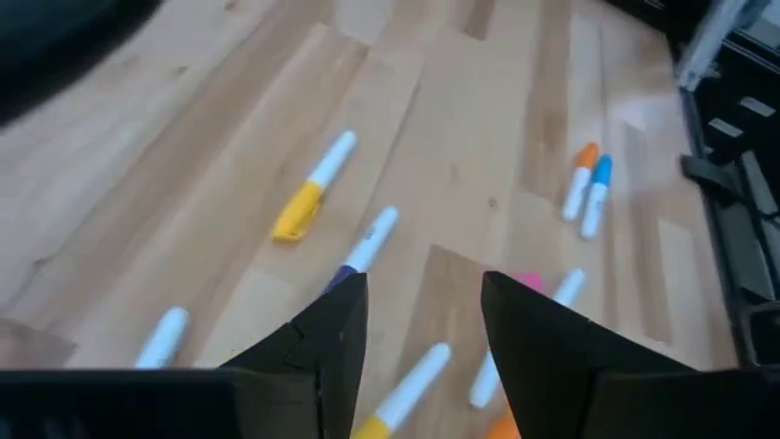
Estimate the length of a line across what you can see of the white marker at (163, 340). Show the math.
Physical size ≈ 1.2 cm
Endpoints: (151, 334), (178, 348)
Size in the image = sqrt((178 - 151)^2 + (348 - 334)^2) = 30 px
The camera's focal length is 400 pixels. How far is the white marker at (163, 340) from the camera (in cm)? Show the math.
Distance = focal length * physical size / size in the image = 400 * 1.2 / 30 = 16.0 cm
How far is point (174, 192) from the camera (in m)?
0.202
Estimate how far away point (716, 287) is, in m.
0.298
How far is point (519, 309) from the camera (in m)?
0.083
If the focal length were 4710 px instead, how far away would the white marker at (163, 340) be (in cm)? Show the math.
Distance = focal length * physical size / size in the image = 4710 * 1.2 / 30 = 188.4 cm
